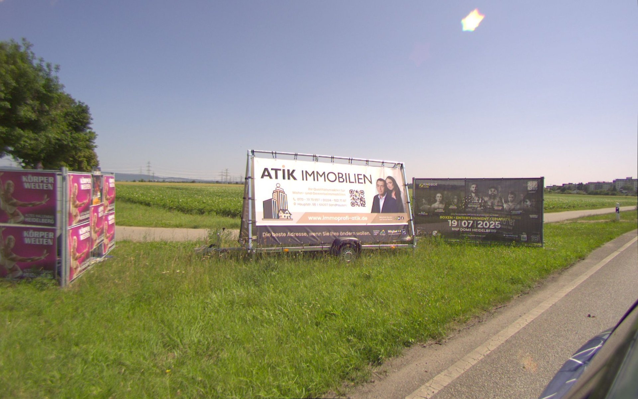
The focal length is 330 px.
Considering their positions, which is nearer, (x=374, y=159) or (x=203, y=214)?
(x=374, y=159)

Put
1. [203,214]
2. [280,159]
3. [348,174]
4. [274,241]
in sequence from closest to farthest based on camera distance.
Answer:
[274,241], [280,159], [348,174], [203,214]

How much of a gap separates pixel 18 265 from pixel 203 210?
1441cm

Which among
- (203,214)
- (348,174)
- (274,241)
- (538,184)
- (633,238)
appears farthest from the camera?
(203,214)

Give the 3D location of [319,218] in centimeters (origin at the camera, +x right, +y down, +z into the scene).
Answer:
(11, 48, 720)

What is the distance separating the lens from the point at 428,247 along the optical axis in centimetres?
843

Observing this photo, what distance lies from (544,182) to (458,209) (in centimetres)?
225

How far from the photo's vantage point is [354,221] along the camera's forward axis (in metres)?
7.49

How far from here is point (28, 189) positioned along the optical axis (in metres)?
5.30

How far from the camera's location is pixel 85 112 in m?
44.0

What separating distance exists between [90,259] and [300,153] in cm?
459

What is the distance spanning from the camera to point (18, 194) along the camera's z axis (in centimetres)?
535

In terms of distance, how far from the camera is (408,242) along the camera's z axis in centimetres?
759

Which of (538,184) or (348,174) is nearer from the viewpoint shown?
(348,174)

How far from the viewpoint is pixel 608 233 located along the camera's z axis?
11.6 metres

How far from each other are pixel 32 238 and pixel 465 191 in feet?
32.8

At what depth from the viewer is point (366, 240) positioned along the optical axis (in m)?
7.31

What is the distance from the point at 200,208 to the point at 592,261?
60.0 ft

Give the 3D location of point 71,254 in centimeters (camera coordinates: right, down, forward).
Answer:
(-390, 91, 530)

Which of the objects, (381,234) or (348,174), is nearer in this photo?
(381,234)

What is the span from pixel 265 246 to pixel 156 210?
14451 millimetres

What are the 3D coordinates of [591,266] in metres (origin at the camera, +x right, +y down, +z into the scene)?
(5.81, 1.43, 6.93)

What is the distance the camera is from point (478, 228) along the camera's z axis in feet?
31.4
